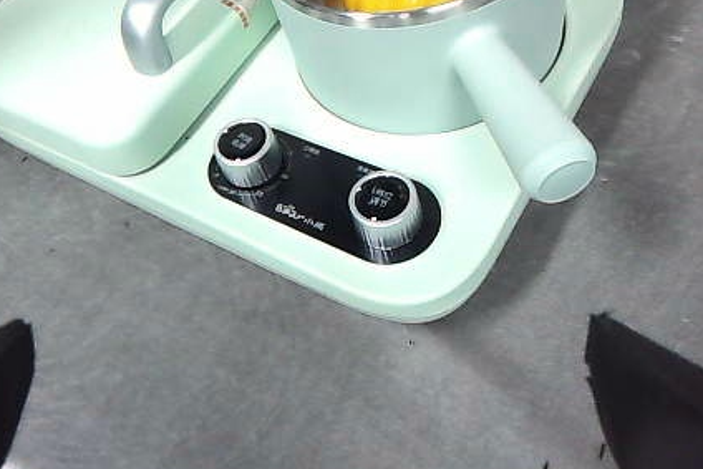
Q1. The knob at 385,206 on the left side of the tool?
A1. No

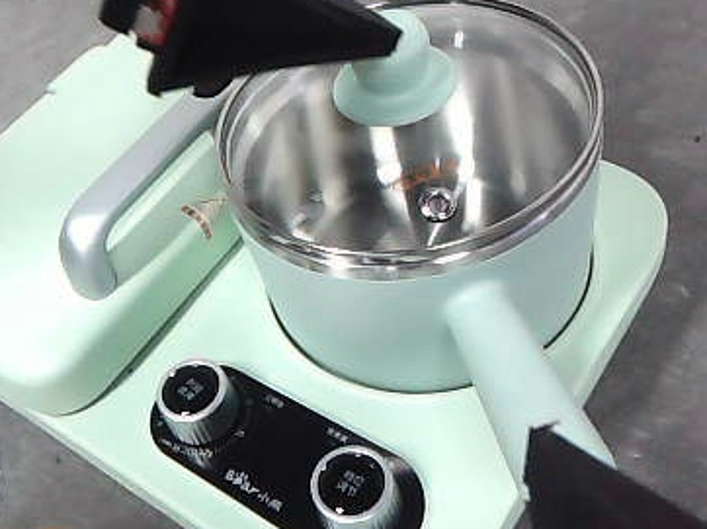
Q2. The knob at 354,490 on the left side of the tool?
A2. No

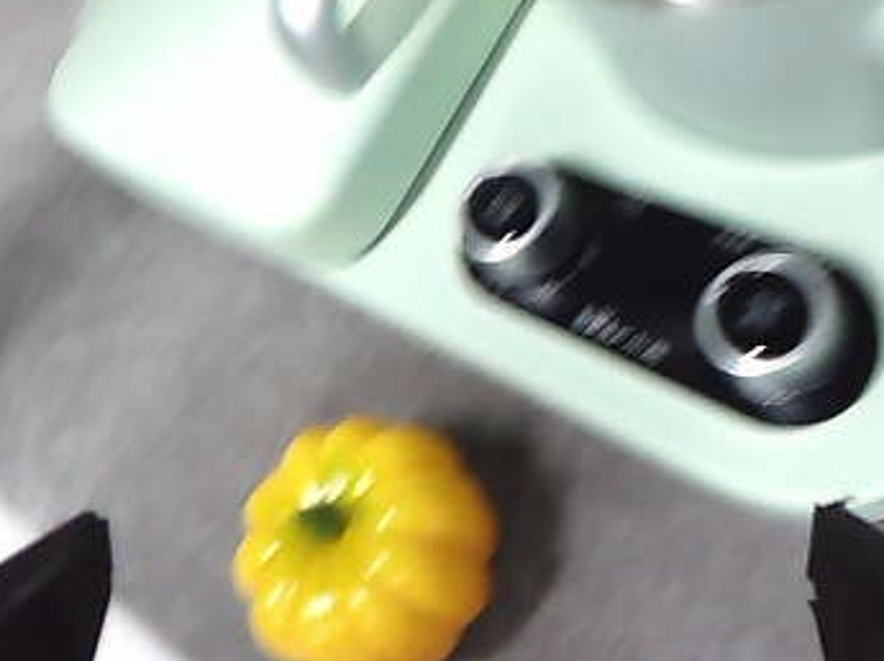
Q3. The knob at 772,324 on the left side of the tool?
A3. No

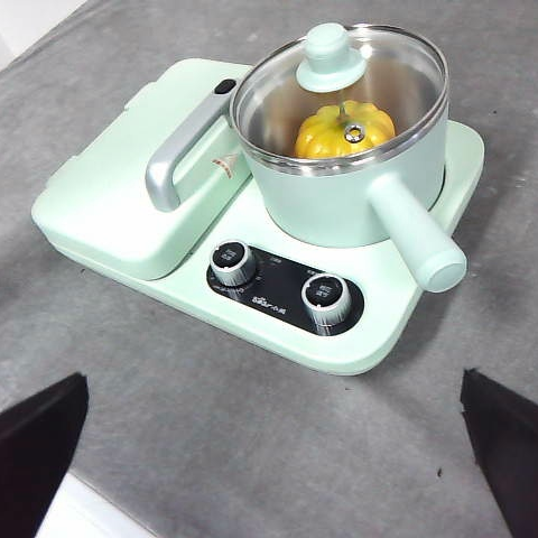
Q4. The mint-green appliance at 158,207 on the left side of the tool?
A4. Yes

